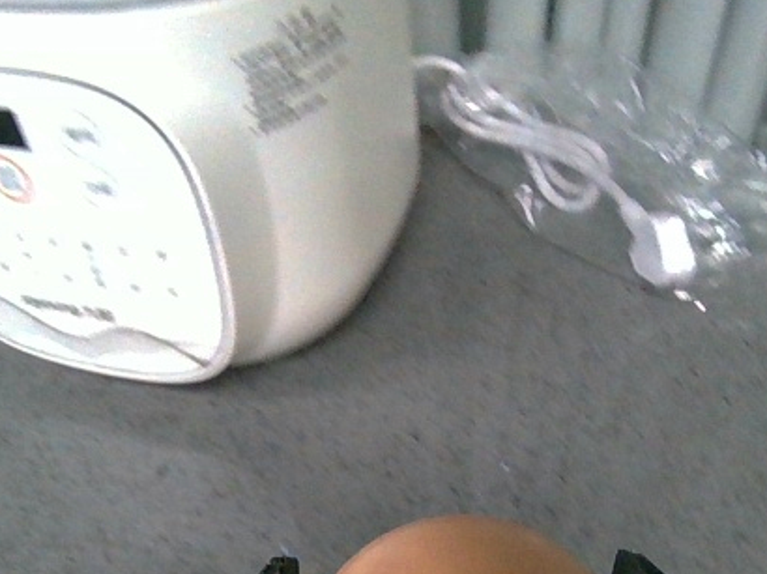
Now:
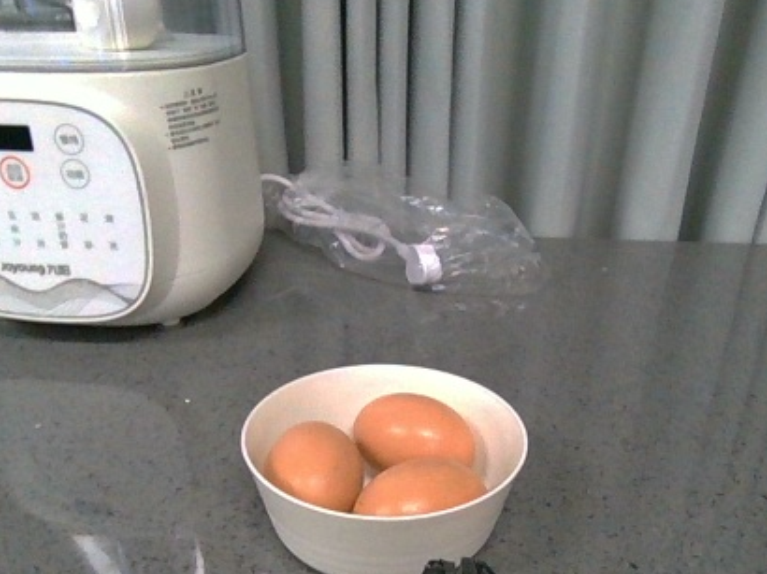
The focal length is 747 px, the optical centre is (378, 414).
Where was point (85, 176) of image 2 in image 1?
[114, 193]
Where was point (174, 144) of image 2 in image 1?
[263, 122]
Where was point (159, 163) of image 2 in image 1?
[237, 163]
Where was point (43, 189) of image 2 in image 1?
[57, 207]
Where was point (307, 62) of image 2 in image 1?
out of view
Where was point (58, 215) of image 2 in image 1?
[86, 245]
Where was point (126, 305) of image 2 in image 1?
[199, 366]
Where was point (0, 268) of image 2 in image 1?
[21, 301]
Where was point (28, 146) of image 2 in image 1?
[20, 142]
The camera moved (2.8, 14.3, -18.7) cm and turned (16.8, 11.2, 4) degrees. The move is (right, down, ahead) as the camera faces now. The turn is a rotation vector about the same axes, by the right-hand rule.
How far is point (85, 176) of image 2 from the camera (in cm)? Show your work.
Same point in image 1: (114, 193)
Lens distortion: small
Corrected for the turn = (114, 193) rotated by (-16.8, -11.2, -4) degrees = (-59, 434)
Shift in y = 434 - 176 = 258 px
Pixels from centre = 434 - 414 = 20 px
Depth = (focal length * move down - pixels from centre * move ahead) / shift = (747 * 14.3 - 20 * (-18.7)) / 258 = (10682.1 - (-374)) / 258 = 11056.1 / 258 = 42.9 cm
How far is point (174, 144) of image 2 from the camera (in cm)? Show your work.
Same point in image 1: (263, 122)
Lens distortion: small
Corrected for the turn = (263, 122) rotated by (-16.8, -11.2, -4) degrees = (107, 360)
Shift in y = 360 - 144 = 216 px
Pixels from centre = 360 - 414 = -54 px
Depth = (focal length * move down - pixels from centre * move ahead) / shift = (747 * 14.3 - (-54) * (-18.7)) / 216 = (10682.1 - 1009.8) / 216 = 9672.3 / 216 = 44.8 cm
